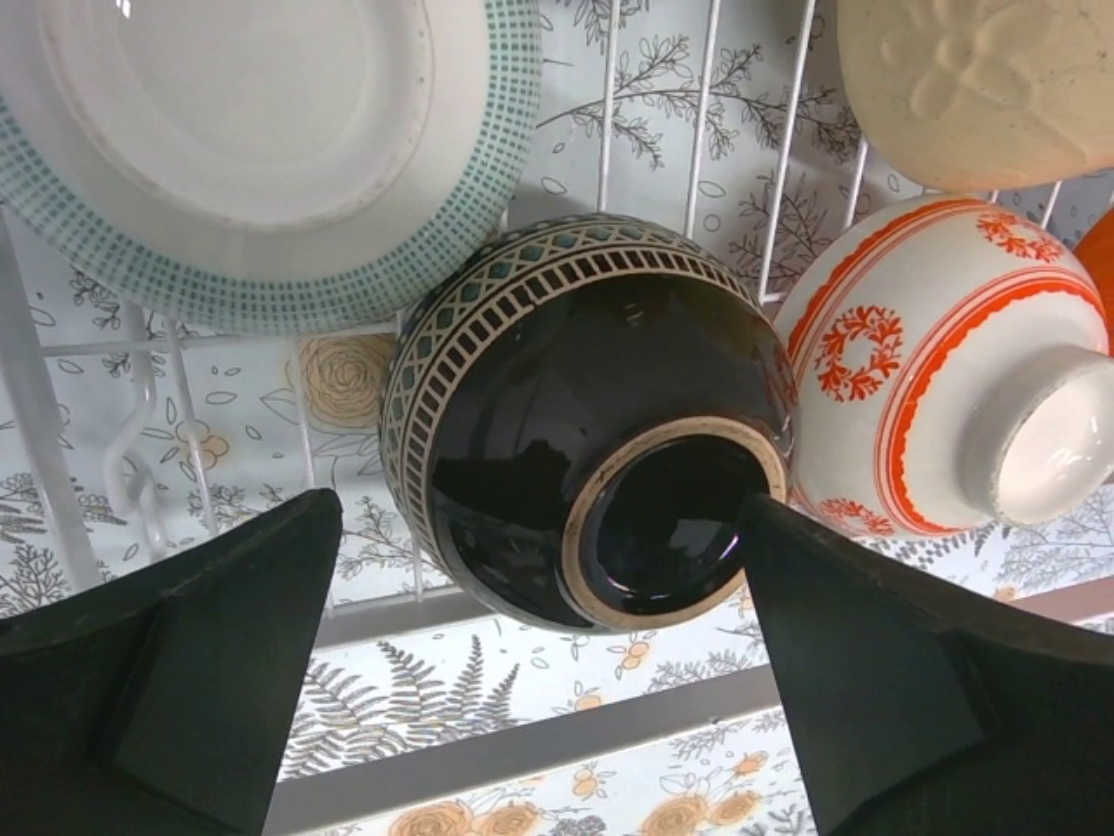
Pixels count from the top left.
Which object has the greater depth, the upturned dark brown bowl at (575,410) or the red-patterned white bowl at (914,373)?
The red-patterned white bowl.
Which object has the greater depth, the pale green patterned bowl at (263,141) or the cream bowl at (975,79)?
The cream bowl.
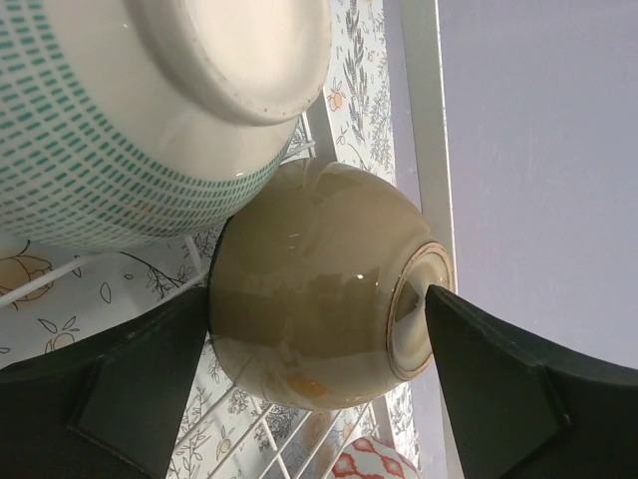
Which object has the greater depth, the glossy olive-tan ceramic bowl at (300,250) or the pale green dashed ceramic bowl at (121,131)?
The glossy olive-tan ceramic bowl.
